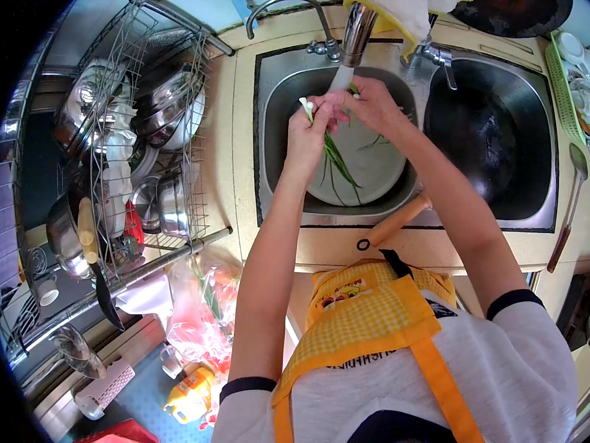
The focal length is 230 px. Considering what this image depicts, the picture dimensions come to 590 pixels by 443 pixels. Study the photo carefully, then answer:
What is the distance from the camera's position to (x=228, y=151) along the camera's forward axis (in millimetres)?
514

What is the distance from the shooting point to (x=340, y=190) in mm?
529

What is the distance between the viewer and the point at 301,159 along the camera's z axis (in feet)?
0.955

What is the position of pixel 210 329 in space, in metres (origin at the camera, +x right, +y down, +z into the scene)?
(-0.228, 0.271, 0.514)

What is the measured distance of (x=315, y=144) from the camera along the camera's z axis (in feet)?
0.948

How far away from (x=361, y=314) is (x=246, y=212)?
1.261 feet

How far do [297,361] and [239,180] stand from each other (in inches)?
16.68

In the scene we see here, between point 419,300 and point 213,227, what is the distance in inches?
19.72

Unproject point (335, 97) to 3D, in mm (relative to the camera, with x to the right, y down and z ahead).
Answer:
(49, -168, 271)

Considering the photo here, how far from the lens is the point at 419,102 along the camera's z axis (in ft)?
1.217

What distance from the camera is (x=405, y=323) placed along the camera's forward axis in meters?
0.175

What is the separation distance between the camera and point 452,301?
329 mm

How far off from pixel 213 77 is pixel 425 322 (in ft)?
2.220

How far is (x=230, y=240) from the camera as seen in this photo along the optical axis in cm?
55.6

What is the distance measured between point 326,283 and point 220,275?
0.278 m

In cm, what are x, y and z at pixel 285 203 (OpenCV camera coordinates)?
(-1.3, -2.3, 30.2)

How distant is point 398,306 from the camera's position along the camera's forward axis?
0.195 m
